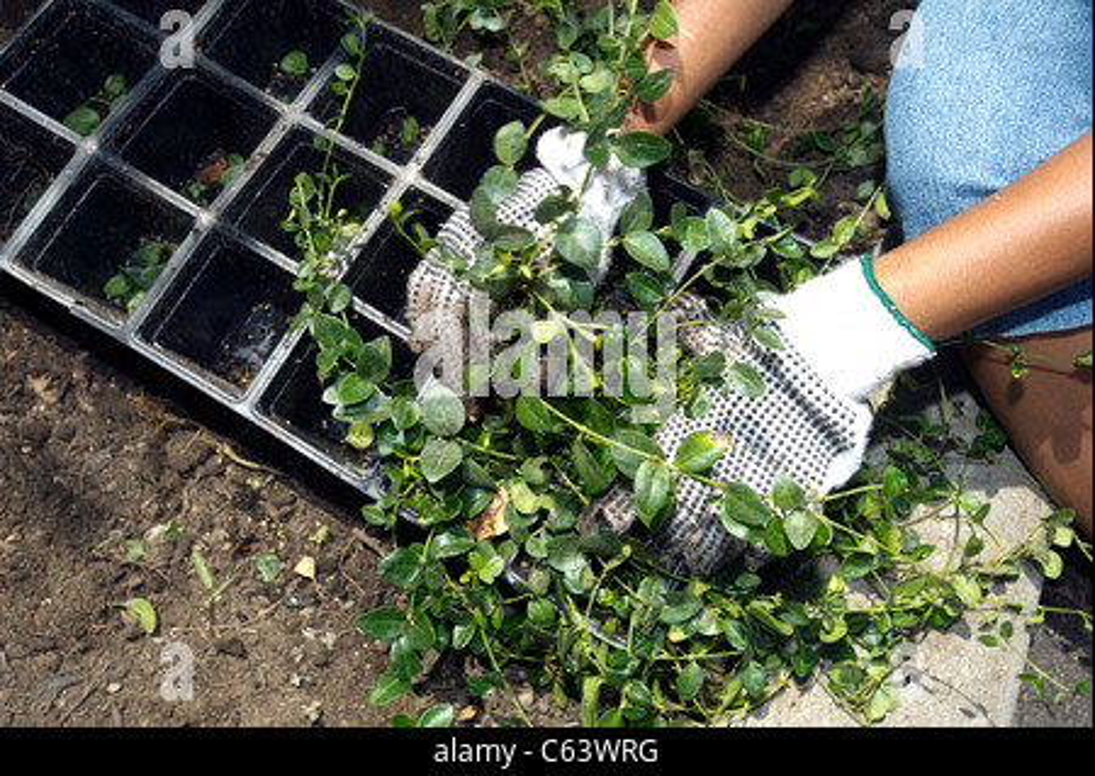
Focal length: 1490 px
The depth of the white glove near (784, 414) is 732 mm.
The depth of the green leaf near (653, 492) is 653 mm.
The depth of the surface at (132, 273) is 806 mm.
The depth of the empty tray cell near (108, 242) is 806 mm.
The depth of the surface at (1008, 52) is 752 mm.
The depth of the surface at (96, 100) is 819 mm.
